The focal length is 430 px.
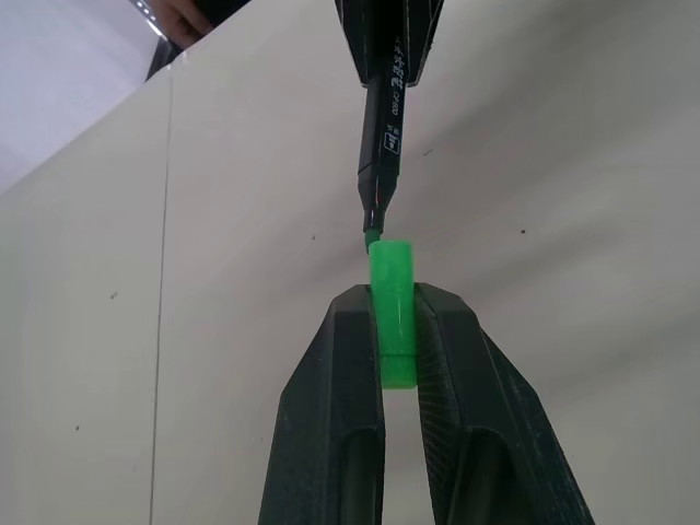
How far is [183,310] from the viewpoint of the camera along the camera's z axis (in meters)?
0.267

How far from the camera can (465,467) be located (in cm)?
6.2

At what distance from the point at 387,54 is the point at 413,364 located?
0.093m

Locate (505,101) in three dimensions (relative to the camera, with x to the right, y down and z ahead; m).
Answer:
(0.077, -0.081, 0.212)

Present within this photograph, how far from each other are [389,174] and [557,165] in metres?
0.105

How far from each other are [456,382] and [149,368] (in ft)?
0.800

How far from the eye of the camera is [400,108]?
0.125m

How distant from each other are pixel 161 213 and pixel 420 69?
0.265 m

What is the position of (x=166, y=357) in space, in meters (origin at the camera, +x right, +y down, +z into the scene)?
(-0.110, 0.056, 0.257)

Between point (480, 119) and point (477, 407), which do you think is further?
point (480, 119)

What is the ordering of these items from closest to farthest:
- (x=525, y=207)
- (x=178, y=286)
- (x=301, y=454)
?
1. (x=301, y=454)
2. (x=525, y=207)
3. (x=178, y=286)

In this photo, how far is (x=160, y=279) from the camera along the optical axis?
0.295 m

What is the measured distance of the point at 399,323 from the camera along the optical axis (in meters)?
0.092

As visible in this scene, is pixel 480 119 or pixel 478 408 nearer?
pixel 478 408

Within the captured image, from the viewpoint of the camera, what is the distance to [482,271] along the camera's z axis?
169mm

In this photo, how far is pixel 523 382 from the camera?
0.219 feet

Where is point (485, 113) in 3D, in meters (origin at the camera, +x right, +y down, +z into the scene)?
(0.067, -0.075, 0.211)

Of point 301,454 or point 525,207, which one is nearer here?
point 301,454

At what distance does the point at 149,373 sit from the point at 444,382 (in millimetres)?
240

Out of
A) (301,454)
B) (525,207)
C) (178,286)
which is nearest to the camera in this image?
(301,454)

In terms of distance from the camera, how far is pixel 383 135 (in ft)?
0.397

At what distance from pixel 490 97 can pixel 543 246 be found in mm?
91

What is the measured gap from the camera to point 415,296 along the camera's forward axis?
94 millimetres
